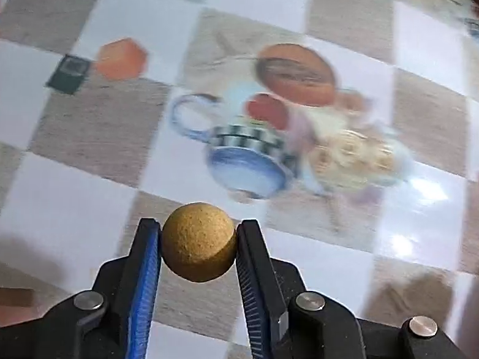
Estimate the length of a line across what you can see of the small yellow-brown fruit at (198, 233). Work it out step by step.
Real span ≈ 2.5 cm
Edge pixels: (198, 203), (198, 282)
Span in the image = 282 - 203 = 79 px
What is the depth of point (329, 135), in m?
0.208
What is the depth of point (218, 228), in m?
0.110
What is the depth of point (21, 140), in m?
0.197
